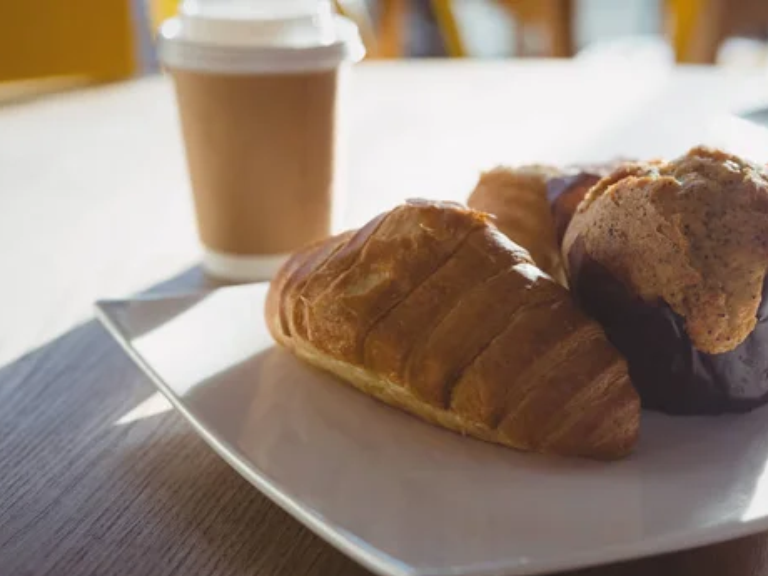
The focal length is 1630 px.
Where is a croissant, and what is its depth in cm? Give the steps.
Location: (456, 331)
Opposite edges: (289, 261), (636, 414)
Apparent span = sqrt((636 - 289)^2 + (414 - 261)^2) = 379 px
Physical span ≈ 12.3 cm
Distance = focal length * physical span / apparent span = 1630 * 12.3 / 379 = 52.9 cm
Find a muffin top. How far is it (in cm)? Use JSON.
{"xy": [700, 237], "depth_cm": 52.4}
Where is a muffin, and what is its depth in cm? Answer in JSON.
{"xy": [702, 277], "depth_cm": 51.9}
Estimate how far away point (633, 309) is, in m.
0.540
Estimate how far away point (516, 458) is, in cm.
50.4
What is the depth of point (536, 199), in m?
0.639
